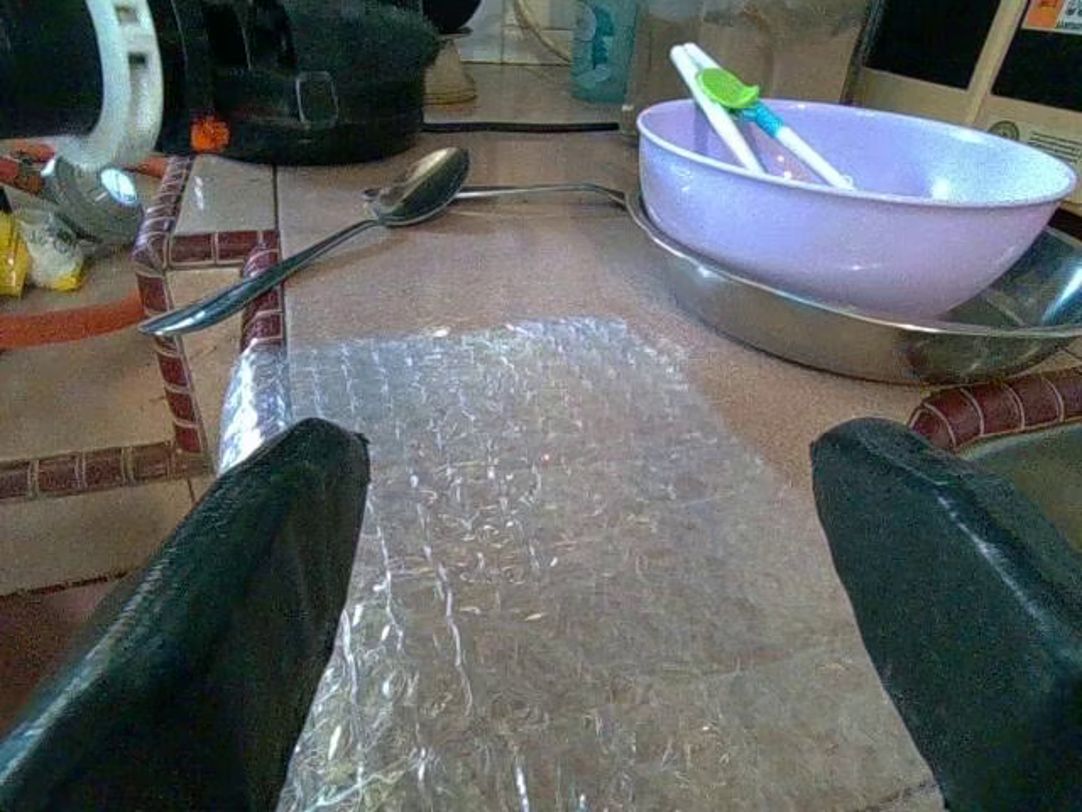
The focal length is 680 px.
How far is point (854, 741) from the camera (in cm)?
11.9
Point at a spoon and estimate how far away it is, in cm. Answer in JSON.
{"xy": [430, 185], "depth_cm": 32.1}
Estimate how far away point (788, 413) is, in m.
0.210
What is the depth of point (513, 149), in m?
0.463
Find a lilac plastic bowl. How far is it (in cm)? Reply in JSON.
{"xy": [918, 252], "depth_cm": 20.0}
